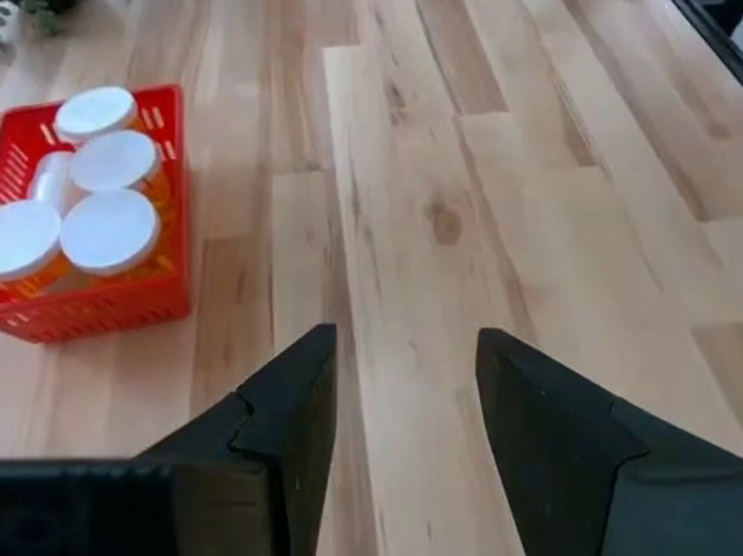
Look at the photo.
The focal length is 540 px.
(1) With a dark bar growing down from the image's top, would the pill bottle at (100, 111) stay uncovered longer than the white cap at (110, 232)?
Solution: No
(2) To push the basket at (118, 306) off the farther of the photo's left and right edges, which side of it do I poke, left or right?
Solution: Left
(3) Measuring in pixels up from the bottom edge of the photo, is the pill bottle at (100, 111) at a lesser height than the white cap at (110, 232)?
Solution: No
(4) If x were measured rightward from the left edge, which of the basket at (118, 306) and the image centre would have the higher x, the centre or the object?
Solution: The centre
